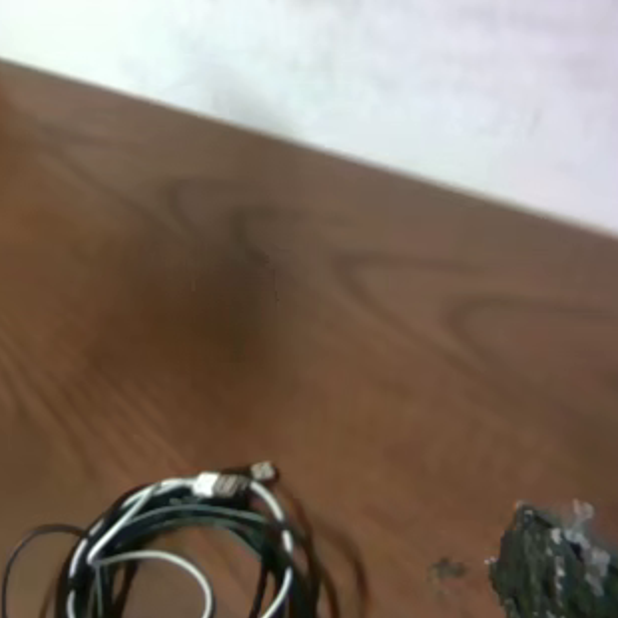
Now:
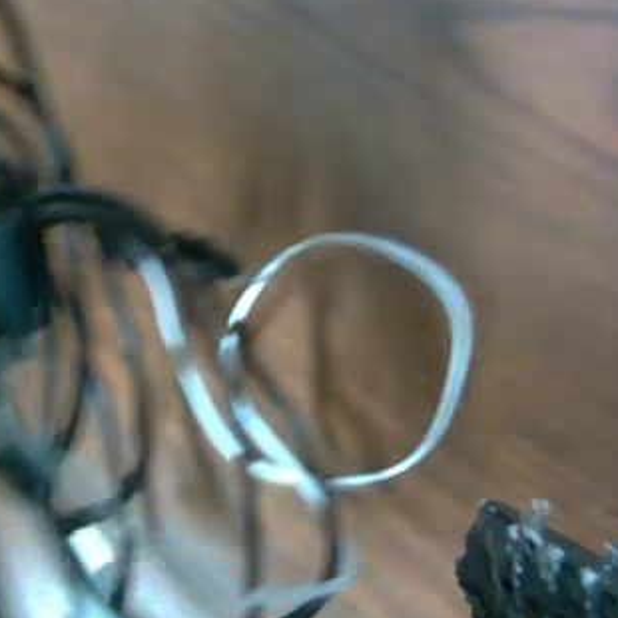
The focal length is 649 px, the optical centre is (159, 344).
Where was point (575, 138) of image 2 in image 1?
[417, 334]
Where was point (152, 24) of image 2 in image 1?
[166, 258]
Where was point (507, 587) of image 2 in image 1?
on the gripper
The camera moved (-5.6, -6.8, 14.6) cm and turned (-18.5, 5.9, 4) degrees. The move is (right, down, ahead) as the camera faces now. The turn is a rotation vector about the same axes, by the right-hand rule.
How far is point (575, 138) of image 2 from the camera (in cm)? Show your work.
Same point in image 1: (417, 334)
Lens distortion: small
Without the rotation = (417, 334) rotated by (18.5, -5.9, -4) degrees = (347, 103)
Shift in x = 347 - 575 = -228 px
Pixels from centre = 347 - 159 = 188 px
Depth = (focal length * move right - pixels from centre * move ahead) / shift = (649 * (-5.6) - 188 * 14.6) / (-228) = (-3634.4 - 2744.8) / (-228) = -6379.2 / (-228) = 28.0 cm
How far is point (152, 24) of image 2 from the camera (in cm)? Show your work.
Same point in image 1: (166, 258)
Lens distortion: small
Without the rotation = (166, 258) rotated by (18.5, -5.9, -4) degrees = (81, 28)
Shift in x = 81 - 152 = -71 px
Pixels from centre = 81 - 159 = -78 px
Depth = (focal length * move right - pixels from centre * move ahead) / shift = (649 * (-5.6) - (-78) * 14.6) / (-71) = (-3634.4 - (-1138.8)) / (-71) = -2495.6 / (-71) = 35.1 cm
